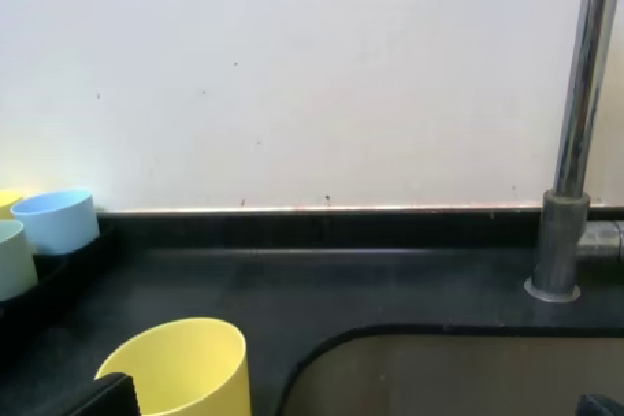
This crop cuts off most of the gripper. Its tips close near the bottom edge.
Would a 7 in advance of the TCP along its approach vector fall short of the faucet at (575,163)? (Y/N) Y
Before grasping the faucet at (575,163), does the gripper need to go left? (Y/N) N
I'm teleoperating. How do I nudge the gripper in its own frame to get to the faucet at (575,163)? 6.8 in right, 1.3 in down and 11.1 in forward
